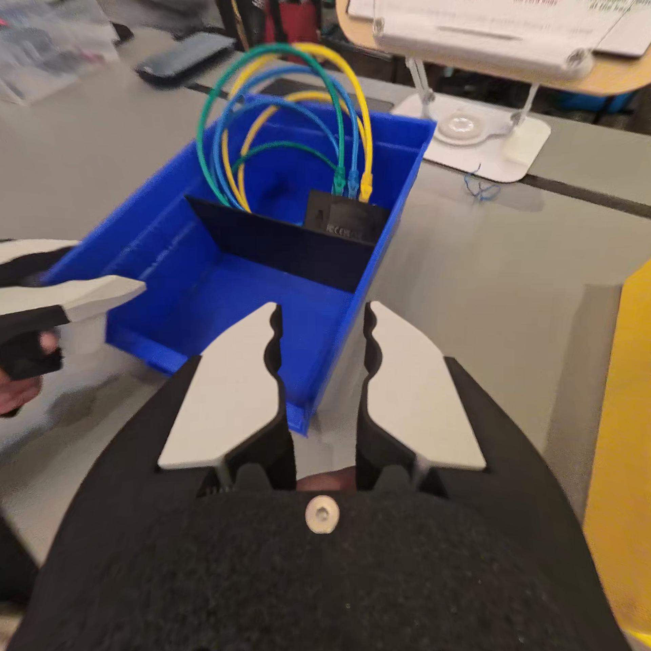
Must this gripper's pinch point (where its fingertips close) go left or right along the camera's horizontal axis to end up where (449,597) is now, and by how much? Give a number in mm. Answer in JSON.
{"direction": "right", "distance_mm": 19}

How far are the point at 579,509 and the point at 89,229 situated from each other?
0.586 m

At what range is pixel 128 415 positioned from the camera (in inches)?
9.64

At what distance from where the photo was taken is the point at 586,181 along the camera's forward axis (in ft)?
1.147

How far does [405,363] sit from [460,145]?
44.0cm

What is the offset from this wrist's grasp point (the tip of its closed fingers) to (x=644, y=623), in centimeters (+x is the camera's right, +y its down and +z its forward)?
(14.9, 14.8, -1.6)

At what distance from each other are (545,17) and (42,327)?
1.523 feet

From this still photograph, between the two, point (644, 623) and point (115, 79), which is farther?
point (115, 79)

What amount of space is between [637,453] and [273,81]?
732 millimetres

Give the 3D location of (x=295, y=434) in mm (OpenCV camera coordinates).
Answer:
(-25, 91, 229)

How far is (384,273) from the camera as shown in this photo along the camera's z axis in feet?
0.993

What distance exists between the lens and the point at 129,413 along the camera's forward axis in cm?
24.6

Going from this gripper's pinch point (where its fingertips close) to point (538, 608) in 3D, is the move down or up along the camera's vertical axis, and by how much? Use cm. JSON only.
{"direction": "down", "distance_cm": 5.0}

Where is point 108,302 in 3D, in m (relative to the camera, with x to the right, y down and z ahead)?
(-0.156, -0.016, 0.197)

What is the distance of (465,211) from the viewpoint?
340mm

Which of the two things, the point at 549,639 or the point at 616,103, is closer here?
the point at 549,639

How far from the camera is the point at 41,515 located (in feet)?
0.694

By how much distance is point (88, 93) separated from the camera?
57.6 cm

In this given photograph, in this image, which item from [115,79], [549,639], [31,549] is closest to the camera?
[549,639]

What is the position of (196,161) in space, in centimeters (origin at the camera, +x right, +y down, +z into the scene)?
(-12.8, -16.1, 26.9)

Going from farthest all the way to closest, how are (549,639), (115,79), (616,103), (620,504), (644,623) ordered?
(616,103) → (115,79) → (620,504) → (644,623) → (549,639)

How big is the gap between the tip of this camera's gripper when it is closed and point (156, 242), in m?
0.205

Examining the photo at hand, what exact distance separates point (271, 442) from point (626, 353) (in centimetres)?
30.1

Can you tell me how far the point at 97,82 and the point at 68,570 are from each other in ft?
3.046

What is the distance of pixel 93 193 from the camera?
403 mm

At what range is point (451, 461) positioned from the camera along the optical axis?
0.062 meters
